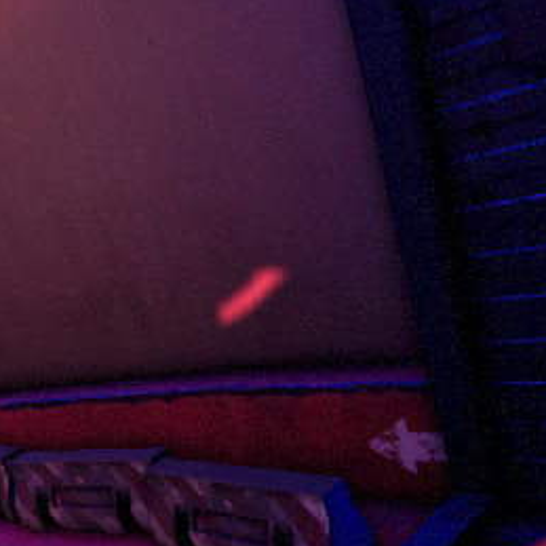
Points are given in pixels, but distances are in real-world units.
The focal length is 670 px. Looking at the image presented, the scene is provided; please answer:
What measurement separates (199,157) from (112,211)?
5.16 feet

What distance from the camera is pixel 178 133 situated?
25.6 feet

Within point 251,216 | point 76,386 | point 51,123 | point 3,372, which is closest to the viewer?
point 251,216

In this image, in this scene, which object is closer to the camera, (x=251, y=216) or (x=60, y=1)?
(x=251, y=216)

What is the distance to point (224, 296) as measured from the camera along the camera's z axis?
806 cm

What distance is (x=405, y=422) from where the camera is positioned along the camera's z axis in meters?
6.12

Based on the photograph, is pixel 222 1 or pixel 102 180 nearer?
pixel 222 1

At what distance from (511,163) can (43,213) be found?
21.0ft

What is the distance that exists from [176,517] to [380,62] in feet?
14.9

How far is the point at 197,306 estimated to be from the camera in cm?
835

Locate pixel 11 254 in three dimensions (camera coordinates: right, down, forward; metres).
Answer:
(-3.46, -0.12, 9.99)

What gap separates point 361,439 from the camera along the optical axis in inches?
257

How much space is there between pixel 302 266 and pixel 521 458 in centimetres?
301

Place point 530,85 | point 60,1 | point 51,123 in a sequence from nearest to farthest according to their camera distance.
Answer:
1. point 530,85
2. point 60,1
3. point 51,123

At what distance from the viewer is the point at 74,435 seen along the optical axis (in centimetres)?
948

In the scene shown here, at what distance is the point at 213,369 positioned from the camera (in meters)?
8.48

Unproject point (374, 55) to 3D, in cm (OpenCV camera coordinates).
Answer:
(77, -149, 520)

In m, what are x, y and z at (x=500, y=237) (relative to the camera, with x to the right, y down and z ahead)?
(1.73, -0.25, 5.06)

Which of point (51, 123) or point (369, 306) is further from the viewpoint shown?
point (51, 123)

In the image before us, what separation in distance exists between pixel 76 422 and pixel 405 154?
20.5ft

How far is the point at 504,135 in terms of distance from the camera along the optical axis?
192 inches

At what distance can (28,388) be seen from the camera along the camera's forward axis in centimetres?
1069

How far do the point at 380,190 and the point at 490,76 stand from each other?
1.70 meters
